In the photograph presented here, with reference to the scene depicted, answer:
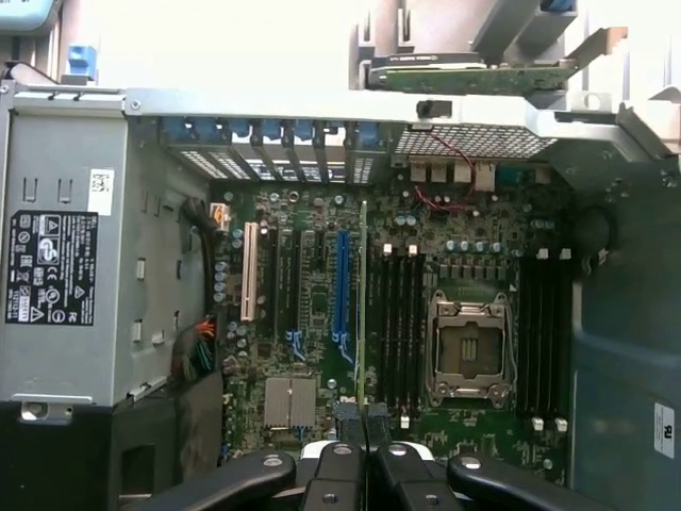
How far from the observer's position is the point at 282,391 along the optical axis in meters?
0.37

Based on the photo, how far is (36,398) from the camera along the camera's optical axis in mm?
232

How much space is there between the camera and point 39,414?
9.14 inches

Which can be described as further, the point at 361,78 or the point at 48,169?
the point at 361,78

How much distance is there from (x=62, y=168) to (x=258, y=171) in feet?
0.47

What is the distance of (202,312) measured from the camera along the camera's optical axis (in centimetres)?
37.1

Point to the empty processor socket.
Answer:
[468,345]

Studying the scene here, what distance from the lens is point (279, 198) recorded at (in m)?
0.38

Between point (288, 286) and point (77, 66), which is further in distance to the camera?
point (288, 286)

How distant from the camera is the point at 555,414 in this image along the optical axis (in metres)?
0.37

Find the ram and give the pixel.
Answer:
[362, 299]

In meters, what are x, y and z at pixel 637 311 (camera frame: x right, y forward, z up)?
(0.211, 0.294, -0.036)

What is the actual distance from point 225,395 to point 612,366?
319mm

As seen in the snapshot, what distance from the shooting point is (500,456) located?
371 mm

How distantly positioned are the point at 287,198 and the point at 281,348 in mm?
136

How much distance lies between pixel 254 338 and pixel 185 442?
117 mm

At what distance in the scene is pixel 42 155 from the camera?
235 millimetres

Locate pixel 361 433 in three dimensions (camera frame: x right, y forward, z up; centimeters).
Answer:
(0.6, 11.7, -4.9)
